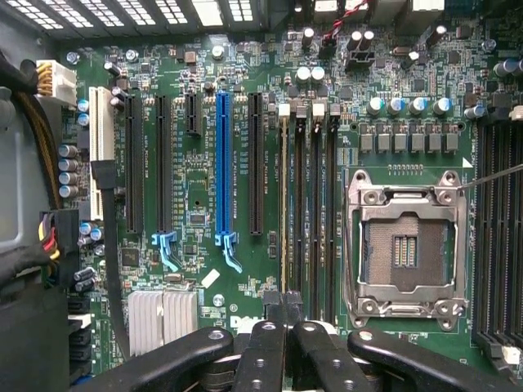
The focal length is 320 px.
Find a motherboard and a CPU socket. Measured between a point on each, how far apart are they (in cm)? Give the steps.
Motherboard: pixel (295, 158), depth ≈ 21.1 cm
CPU socket: pixel (405, 232), depth ≈ 20.6 cm
Offset in the image plane ≈ 8.5 cm
Depth offset = 21.1 − 20.6 = 0.5 cm
Total distance = √(offset in the image plane² + depth offset²) = √(8.5² + 0.5²) = 8.5 cm
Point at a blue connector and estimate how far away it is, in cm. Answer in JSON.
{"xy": [160, 240], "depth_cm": 20.7}
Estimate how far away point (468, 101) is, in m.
0.202
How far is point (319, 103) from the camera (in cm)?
20.1
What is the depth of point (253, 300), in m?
0.218
